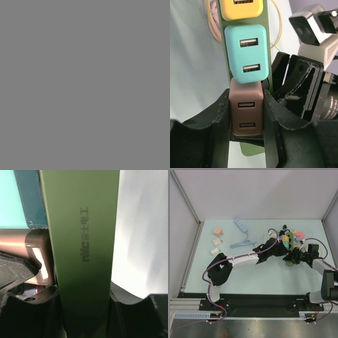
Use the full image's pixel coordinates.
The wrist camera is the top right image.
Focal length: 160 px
what depth is the brown USB charger plug located at <247, 101> at
0.11 metres.
The teal charger located at <247, 55> — how long is it?
0.04 metres.
Jaw opening for the teal charger located at <247, 55>?
0.03 metres.
What is the Euclidean distance between the brown USB charger plug located at <247, 101> and the teal charger located at <247, 55>?
0.03 metres.
How far back from the lens is the teal charger located at <247, 55>?
0.10 metres.
